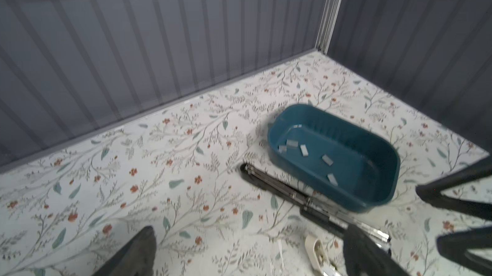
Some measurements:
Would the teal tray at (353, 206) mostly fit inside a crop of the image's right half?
yes
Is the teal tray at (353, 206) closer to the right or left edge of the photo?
right
